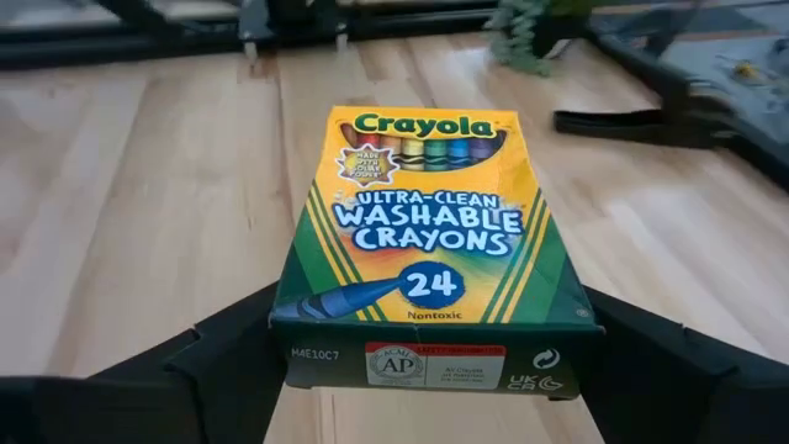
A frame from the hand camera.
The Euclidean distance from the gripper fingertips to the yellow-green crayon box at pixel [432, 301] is 1.2 inches.
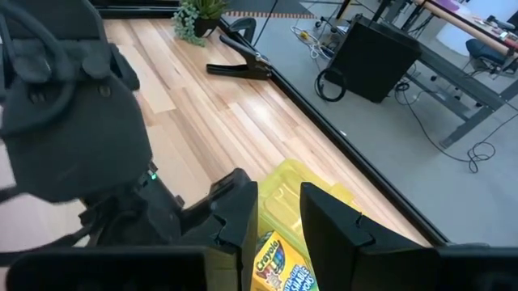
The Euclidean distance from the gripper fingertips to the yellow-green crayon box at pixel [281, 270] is 9.1 inches.
